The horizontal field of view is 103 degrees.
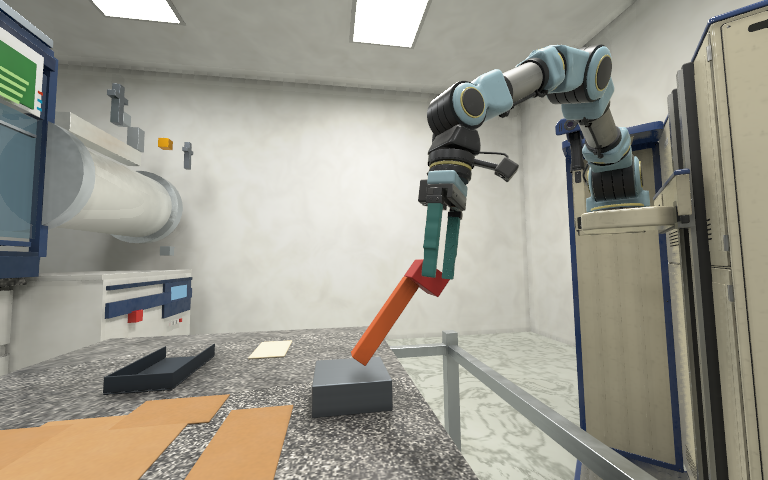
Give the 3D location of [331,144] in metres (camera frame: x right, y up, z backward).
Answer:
(-0.657, 1.195, -3.868)

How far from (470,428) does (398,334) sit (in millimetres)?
2091

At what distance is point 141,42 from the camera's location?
3.118 metres

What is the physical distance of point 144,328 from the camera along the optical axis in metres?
2.403

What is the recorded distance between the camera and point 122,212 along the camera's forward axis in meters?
2.501

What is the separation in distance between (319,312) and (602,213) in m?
3.309

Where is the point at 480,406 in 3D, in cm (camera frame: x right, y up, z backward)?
(63.7, -109.9, -203.9)

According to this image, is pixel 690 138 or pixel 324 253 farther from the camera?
pixel 324 253

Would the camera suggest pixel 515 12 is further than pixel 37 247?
Yes

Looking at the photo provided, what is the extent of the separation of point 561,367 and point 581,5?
3.216 meters

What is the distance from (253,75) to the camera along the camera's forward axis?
12.112 feet

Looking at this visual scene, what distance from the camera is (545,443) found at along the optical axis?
63.80 inches

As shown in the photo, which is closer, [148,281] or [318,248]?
[148,281]

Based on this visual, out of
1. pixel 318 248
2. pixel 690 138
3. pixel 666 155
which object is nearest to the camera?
pixel 690 138

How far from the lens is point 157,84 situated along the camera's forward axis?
358.2 centimetres

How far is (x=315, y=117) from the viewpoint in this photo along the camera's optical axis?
12.658 ft

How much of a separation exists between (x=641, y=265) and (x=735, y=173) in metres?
0.772

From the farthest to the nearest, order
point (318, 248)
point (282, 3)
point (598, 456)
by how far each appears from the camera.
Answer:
point (318, 248)
point (282, 3)
point (598, 456)

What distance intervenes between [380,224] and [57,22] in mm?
3628

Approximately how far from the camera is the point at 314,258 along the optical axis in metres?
3.736

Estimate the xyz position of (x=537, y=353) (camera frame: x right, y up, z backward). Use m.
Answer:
(1.574, -1.164, -3.167)

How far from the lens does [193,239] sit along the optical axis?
3.530 m

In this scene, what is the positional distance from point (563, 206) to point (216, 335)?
3.686 metres
